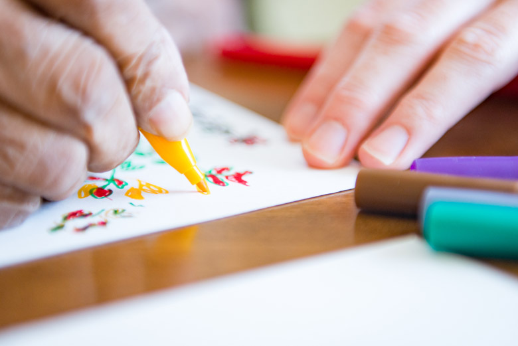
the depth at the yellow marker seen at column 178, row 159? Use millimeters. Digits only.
184
